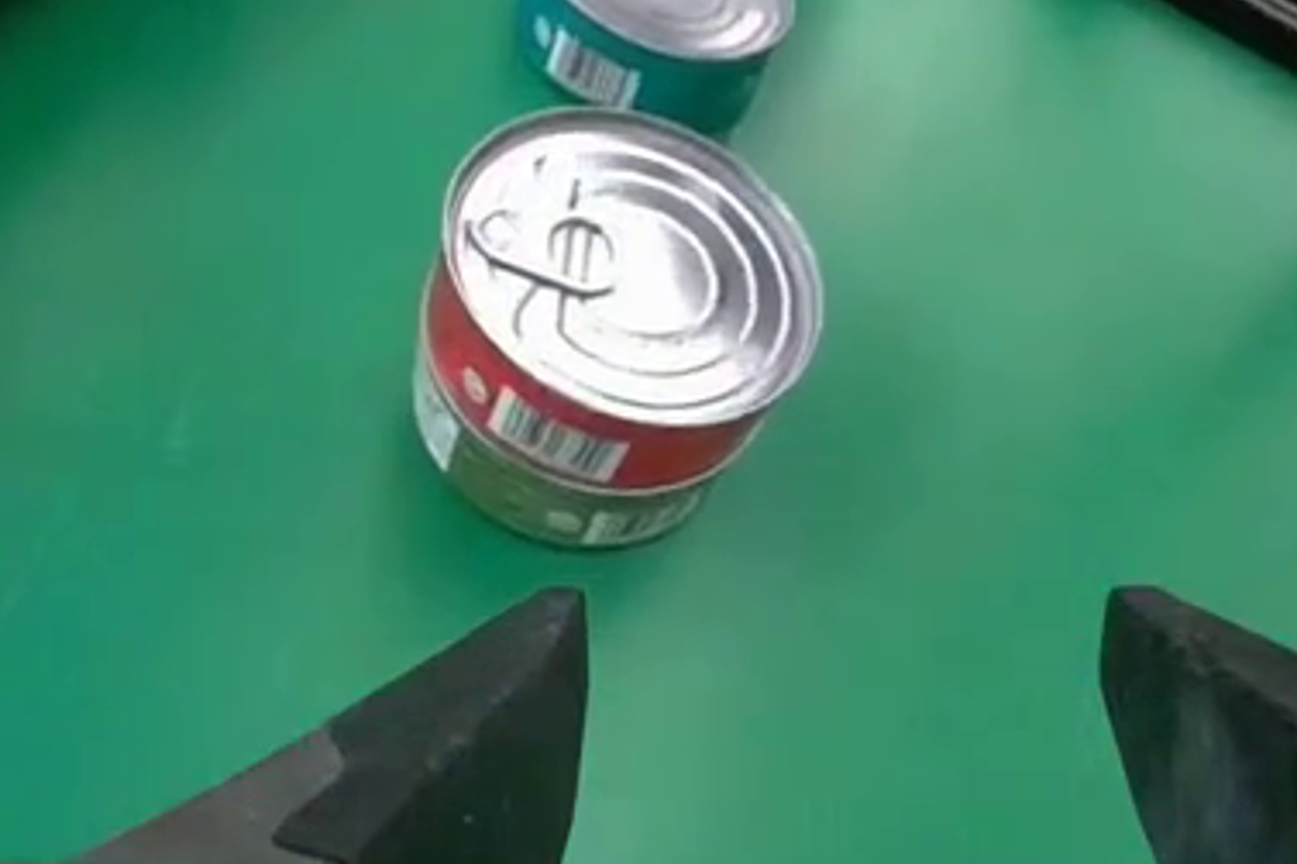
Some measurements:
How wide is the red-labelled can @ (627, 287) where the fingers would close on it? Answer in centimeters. 8.1cm
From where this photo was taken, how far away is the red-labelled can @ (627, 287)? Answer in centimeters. 24.1cm
